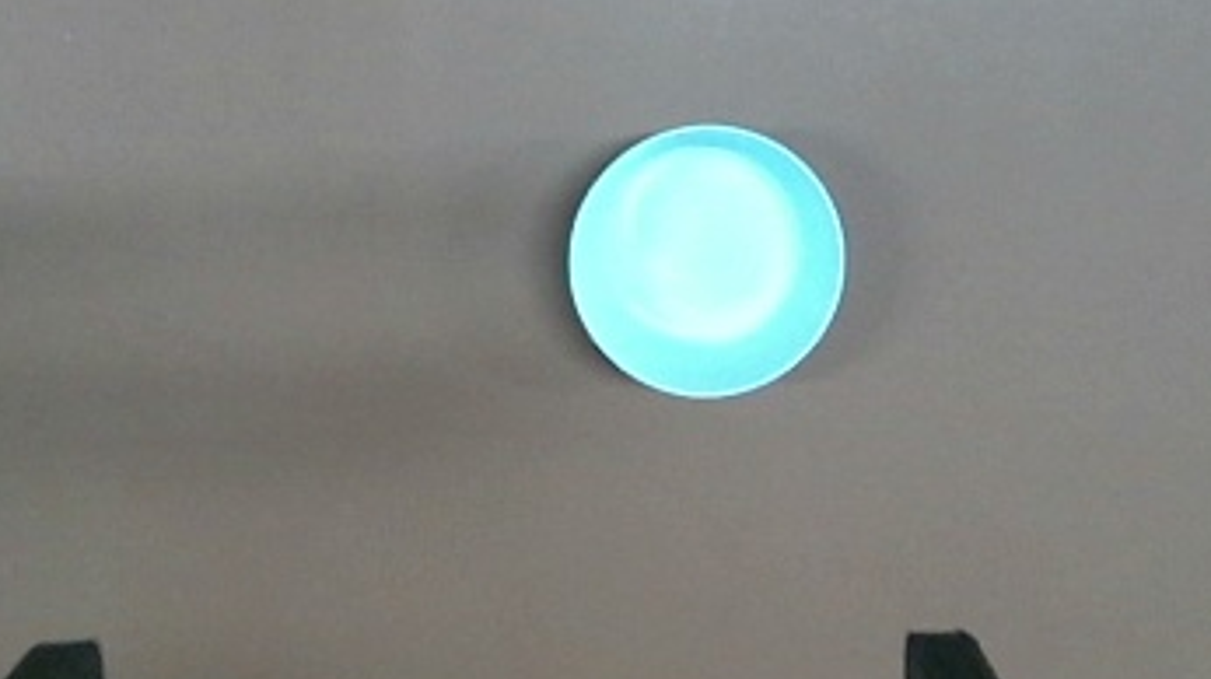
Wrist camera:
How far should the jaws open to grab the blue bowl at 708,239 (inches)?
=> 4.7 inches
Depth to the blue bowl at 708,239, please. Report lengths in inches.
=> 23.9 inches
